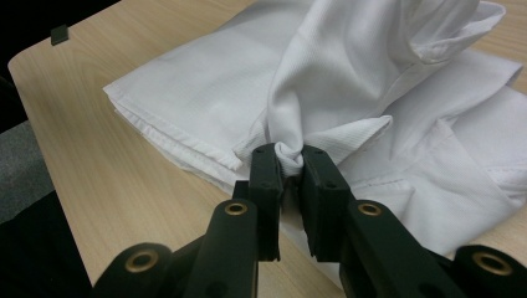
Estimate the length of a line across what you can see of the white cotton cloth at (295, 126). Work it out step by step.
Physical span ≈ 24.6 cm
Endpoints: (134, 126), (517, 126)
Apparent span = 517 − 134 = 383 px
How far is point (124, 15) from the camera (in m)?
0.340
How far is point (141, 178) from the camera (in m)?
0.180
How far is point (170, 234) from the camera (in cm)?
15.1
